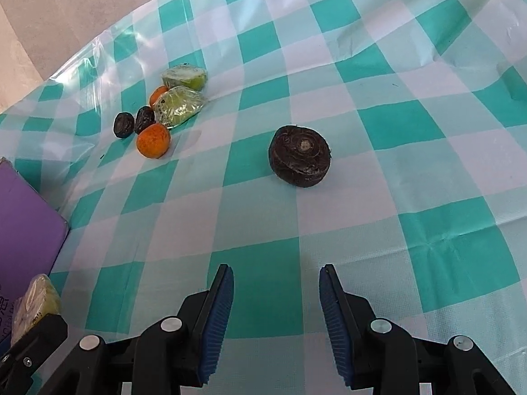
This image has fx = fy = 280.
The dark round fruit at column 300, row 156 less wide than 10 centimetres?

Yes

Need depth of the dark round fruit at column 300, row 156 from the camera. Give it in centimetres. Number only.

16.8

